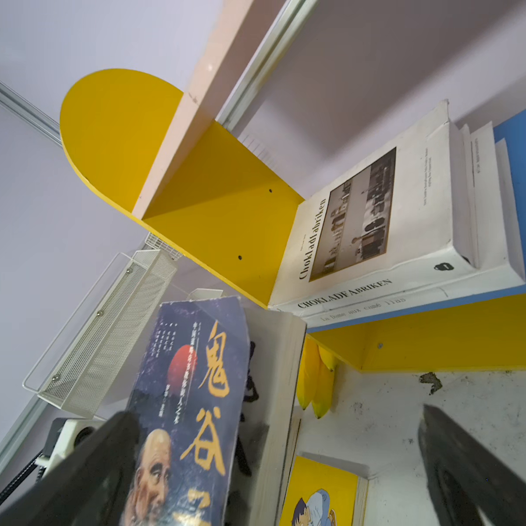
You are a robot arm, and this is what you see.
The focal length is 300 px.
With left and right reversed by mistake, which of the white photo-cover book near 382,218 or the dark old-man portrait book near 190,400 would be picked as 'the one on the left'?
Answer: The white photo-cover book.
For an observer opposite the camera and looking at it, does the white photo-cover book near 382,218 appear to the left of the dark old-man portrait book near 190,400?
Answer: Yes.
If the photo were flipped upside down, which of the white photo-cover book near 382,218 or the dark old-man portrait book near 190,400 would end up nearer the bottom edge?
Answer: The white photo-cover book.
